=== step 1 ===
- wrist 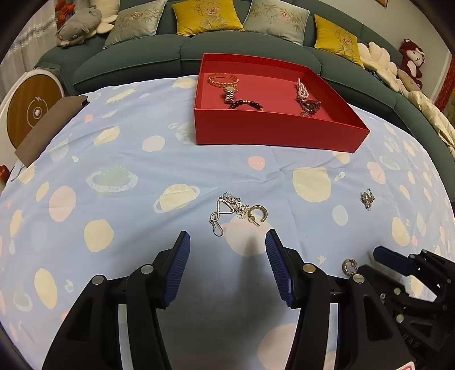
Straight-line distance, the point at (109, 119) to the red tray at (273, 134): 25.4 cm.
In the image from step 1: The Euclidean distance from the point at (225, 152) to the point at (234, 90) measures 12.7 cm.
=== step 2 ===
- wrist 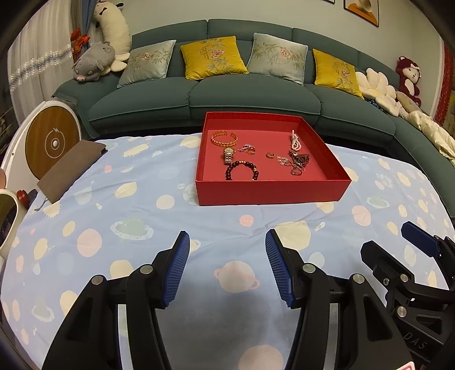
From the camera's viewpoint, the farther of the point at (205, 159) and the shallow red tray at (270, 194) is the point at (205, 159).
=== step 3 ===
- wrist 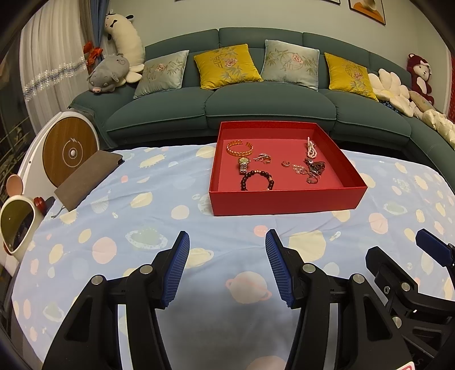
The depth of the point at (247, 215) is 25.6 cm.
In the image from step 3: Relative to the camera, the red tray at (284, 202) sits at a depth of 23.4 cm.
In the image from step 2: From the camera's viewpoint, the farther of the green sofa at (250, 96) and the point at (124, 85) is the point at (124, 85).
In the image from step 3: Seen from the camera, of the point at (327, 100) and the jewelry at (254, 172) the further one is the point at (327, 100).
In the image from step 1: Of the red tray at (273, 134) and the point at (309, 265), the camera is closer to the point at (309, 265).
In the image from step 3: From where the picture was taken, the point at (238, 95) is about 84.3 cm away.
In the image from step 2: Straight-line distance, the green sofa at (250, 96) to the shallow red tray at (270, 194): 72.7 cm.
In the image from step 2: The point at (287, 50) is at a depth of 90.4 cm.
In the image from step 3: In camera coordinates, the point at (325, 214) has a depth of 24.5 cm.
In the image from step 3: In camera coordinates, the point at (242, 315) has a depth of 15.6 cm.
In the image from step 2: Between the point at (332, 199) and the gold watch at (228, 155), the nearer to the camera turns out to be the point at (332, 199).
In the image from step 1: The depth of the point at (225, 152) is 19.8 cm.
